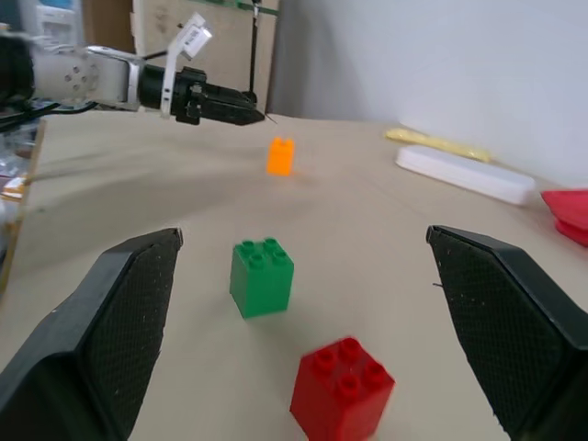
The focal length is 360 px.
Along the viewing direction, how far away is point (412,175) in centimeters? Answer: Maybe 55.6 centimeters.
Depth estimate for point (523,267), please. Use centimeters. Answer: The depth is 7.0 centimeters.
I'd like the distance from the camera to point (558,236). Use centimeters. Answer: Looks like 42.1 centimeters.
Distance of point (516,214) from the lens in centimeters? Answer: Around 46.6 centimeters.
